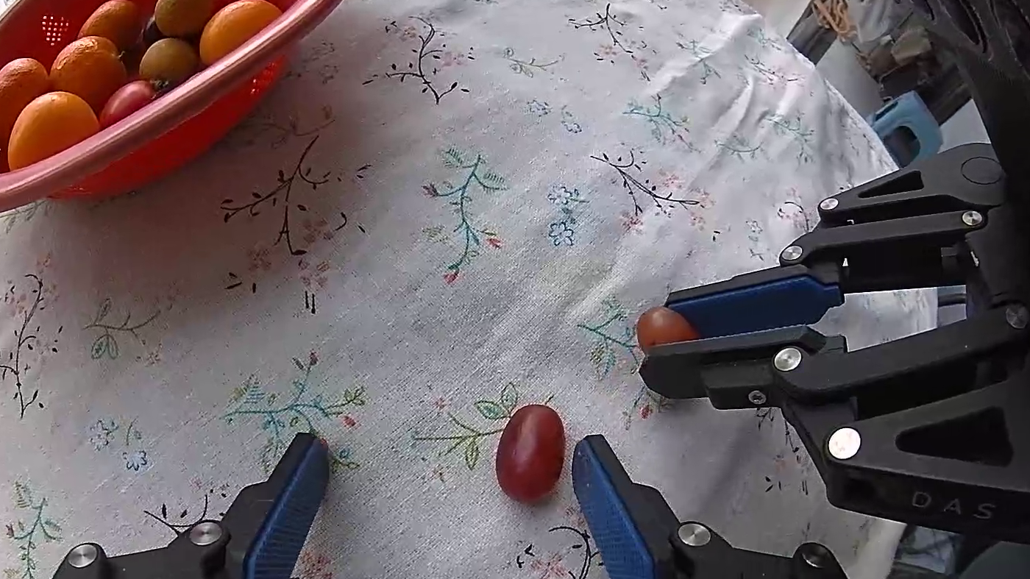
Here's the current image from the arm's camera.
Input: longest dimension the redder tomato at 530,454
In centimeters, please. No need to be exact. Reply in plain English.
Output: The longest measurement of the redder tomato at 530,454 is around 3 cm.
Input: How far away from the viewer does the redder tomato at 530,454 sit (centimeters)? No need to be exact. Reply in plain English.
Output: The redder tomato at 530,454 appears at a camera distance of 12 cm.
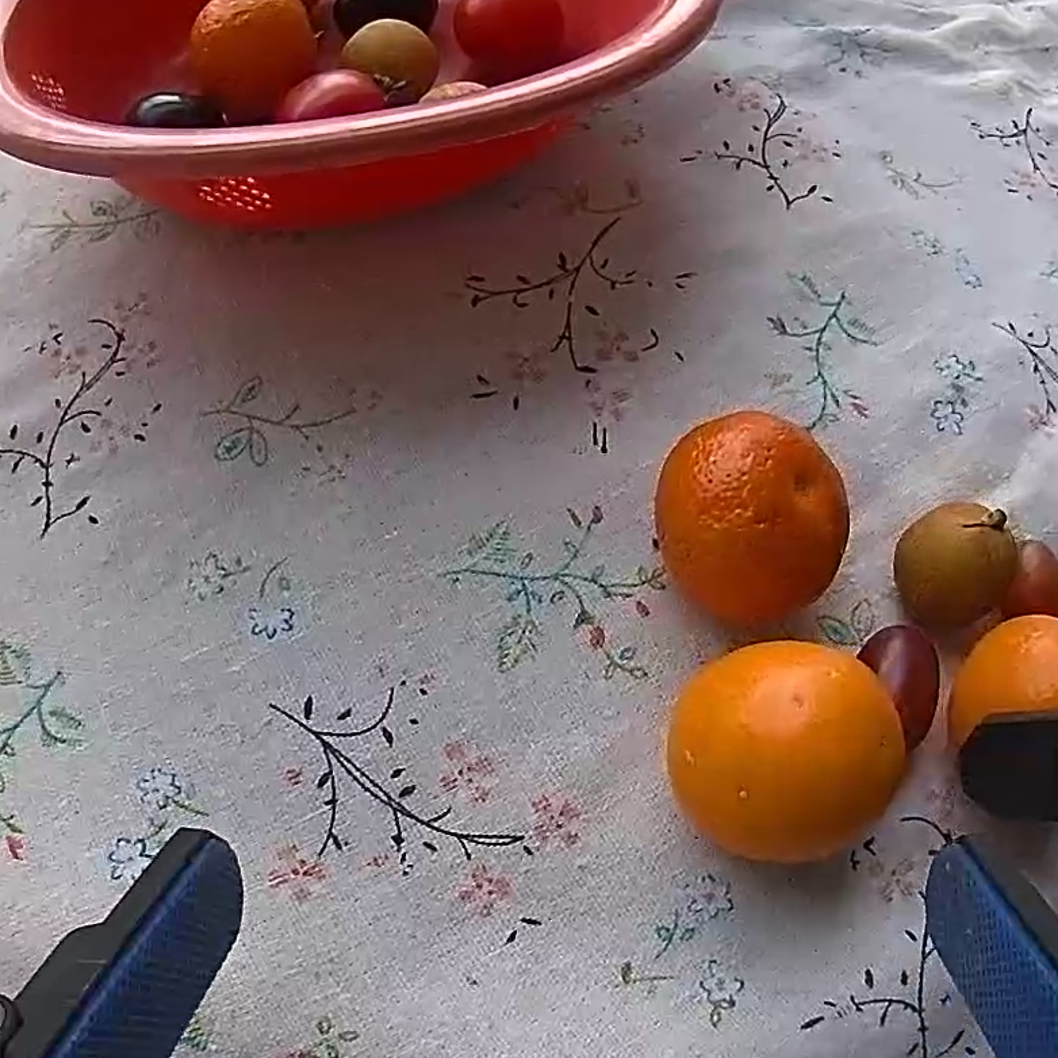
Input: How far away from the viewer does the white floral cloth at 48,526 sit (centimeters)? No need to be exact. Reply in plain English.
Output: The white floral cloth at 48,526 appears at a camera distance of 15 cm.
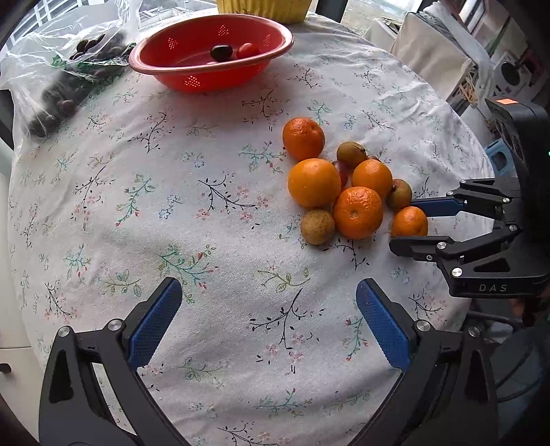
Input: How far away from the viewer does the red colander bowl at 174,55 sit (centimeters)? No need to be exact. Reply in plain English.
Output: The red colander bowl at 174,55 appears at a camera distance of 21 cm.
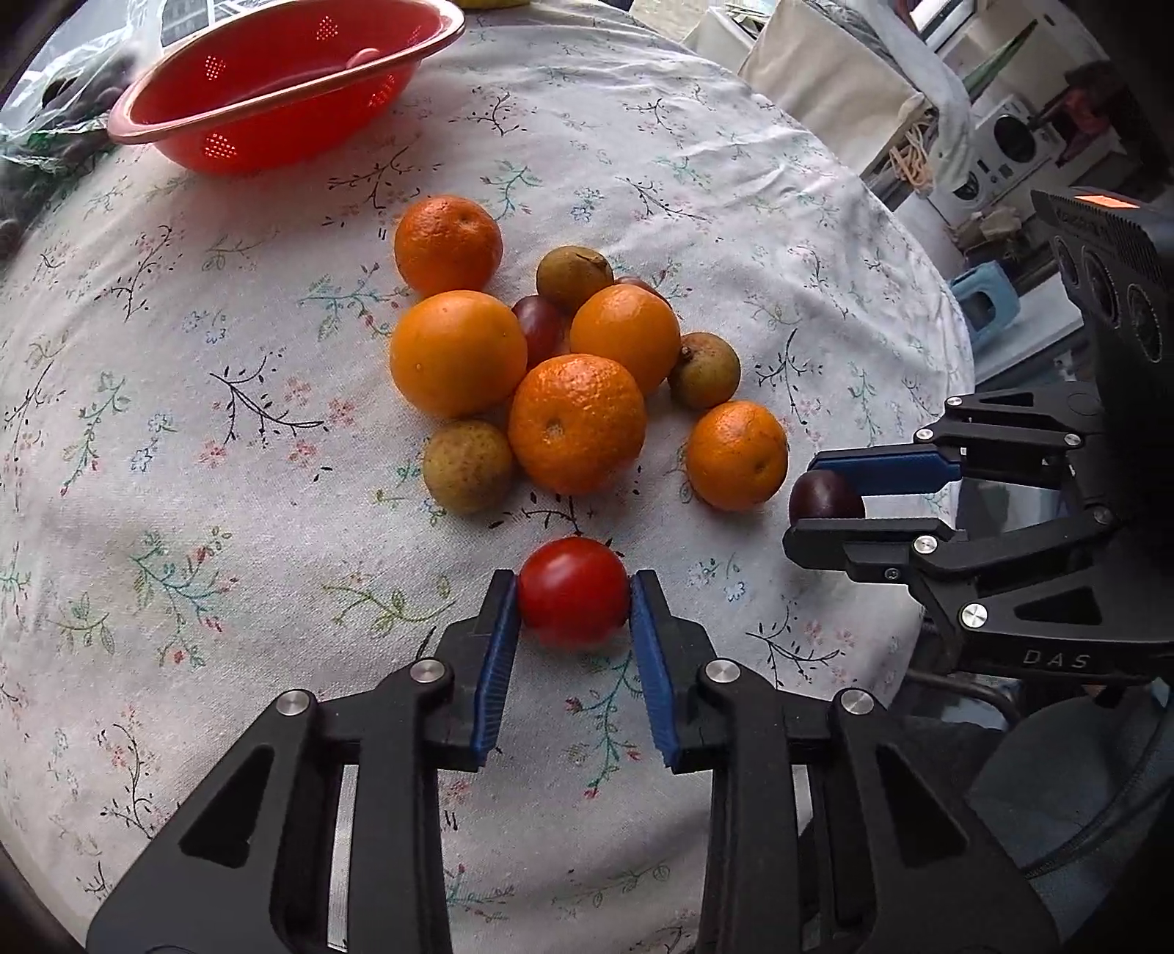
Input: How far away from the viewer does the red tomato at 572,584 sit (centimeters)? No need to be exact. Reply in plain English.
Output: The red tomato at 572,584 appears at a camera distance of 11 cm.
